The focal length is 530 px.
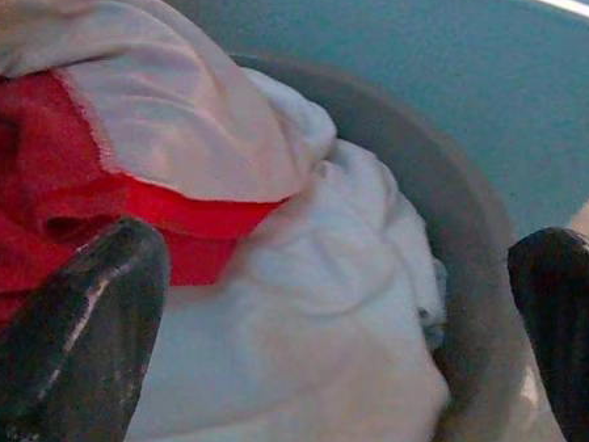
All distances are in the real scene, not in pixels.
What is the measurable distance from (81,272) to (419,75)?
326 mm

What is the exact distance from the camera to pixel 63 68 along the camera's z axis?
0.224 m

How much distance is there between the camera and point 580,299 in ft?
0.260

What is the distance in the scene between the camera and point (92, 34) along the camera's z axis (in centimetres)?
23.5

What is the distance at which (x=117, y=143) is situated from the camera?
201 millimetres

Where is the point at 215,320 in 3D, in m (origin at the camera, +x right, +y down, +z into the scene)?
(-0.033, 0.042, 0.222)

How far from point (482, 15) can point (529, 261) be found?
27.9 cm

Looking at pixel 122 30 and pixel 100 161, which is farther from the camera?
pixel 122 30

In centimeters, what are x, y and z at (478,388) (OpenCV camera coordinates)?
(7.0, 6.4, 20.1)

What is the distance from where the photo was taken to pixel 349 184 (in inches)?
11.76

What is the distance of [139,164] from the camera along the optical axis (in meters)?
0.199

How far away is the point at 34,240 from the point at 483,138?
293 mm

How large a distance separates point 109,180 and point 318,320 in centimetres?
9.9

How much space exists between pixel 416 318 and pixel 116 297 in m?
0.172

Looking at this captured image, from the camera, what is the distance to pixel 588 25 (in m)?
0.306

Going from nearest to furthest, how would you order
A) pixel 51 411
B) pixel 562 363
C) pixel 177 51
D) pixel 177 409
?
pixel 51 411 < pixel 562 363 < pixel 177 409 < pixel 177 51

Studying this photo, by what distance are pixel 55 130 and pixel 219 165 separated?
0.215 ft

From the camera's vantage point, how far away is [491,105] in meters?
0.349

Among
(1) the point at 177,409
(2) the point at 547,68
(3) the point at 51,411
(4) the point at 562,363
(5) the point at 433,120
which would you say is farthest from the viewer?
(5) the point at 433,120

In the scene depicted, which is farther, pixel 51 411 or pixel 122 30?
pixel 122 30

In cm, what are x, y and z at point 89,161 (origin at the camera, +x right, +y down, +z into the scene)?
(-7.5, -2.2, 19.2)

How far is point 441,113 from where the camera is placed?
36.7 centimetres

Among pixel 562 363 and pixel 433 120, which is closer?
pixel 562 363
